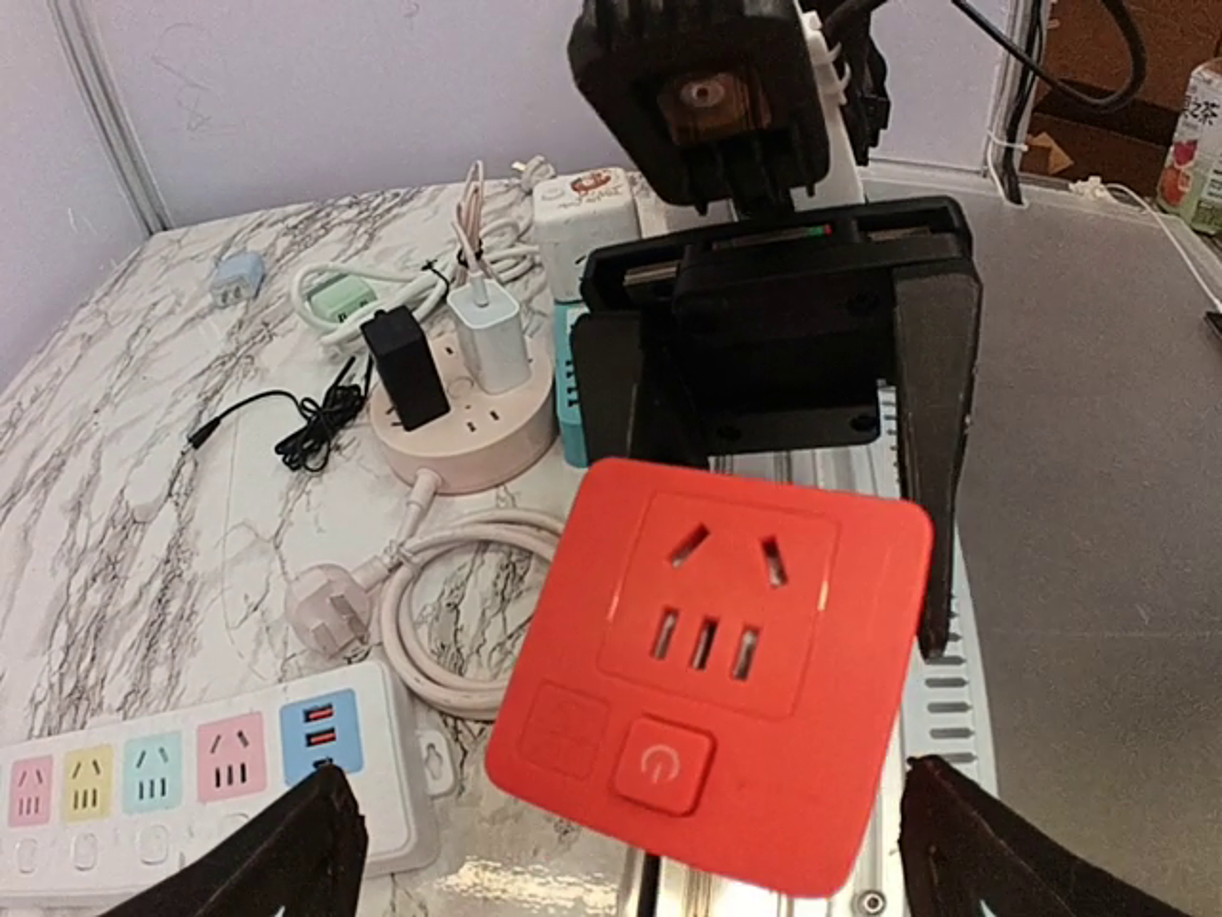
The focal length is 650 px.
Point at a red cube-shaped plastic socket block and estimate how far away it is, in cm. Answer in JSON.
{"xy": [701, 702], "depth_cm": 8.8}
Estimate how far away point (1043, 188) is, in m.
0.517
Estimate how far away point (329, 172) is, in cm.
62.8
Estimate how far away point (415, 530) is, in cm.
29.6
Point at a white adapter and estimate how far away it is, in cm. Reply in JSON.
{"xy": [583, 211], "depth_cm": 32.5}
